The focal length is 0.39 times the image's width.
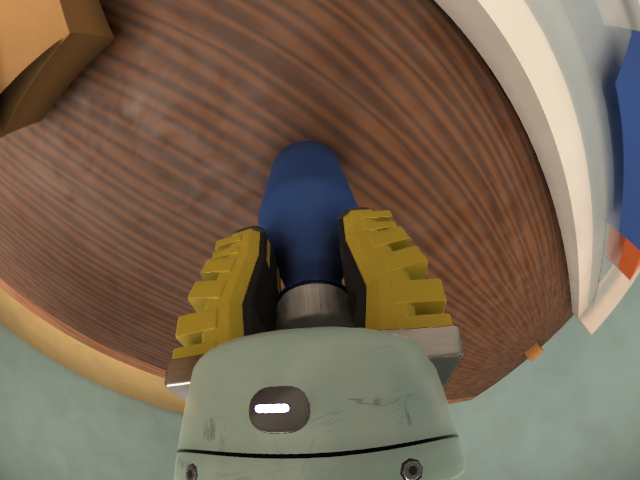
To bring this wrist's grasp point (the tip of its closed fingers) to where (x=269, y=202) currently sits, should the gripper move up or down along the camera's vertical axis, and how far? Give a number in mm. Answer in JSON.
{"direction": "up", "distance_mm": 30}

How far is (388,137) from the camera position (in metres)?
0.235

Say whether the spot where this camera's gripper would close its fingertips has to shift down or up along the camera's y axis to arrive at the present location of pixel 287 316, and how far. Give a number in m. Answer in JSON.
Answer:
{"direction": "down", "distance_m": 0.020}

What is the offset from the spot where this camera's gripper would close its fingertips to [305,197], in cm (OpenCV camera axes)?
(-0.2, -3.2, 1.8)

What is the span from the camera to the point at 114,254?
0.255 metres

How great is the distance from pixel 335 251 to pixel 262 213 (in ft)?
0.178

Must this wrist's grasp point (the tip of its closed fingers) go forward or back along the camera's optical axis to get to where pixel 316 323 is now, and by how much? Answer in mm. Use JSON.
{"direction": "back", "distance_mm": 27}

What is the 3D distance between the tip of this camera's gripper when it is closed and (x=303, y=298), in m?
0.027

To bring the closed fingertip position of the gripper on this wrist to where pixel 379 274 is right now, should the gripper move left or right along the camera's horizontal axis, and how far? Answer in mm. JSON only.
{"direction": "right", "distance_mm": 25}

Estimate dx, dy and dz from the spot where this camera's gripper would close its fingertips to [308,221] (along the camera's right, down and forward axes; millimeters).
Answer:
(0, -18, 10)

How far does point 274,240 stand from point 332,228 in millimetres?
31

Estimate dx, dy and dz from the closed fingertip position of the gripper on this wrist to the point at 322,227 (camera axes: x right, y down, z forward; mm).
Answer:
(7, -15, 9)

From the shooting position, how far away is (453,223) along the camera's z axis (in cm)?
31.2

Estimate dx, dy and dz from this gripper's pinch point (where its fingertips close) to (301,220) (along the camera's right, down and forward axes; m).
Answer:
(-0.004, -0.018, 0.010)

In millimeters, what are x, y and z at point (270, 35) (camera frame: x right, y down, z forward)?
(-43, -176, 165)

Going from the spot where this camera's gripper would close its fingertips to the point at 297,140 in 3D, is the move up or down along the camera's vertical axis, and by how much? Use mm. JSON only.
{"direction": "up", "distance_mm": 102}

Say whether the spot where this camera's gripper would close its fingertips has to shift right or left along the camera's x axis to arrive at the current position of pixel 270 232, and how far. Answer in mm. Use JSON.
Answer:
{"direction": "left", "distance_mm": 21}

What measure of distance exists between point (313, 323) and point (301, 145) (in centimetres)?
16.0

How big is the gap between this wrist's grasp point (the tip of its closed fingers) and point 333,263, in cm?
1.3

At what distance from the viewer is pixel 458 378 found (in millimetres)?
739
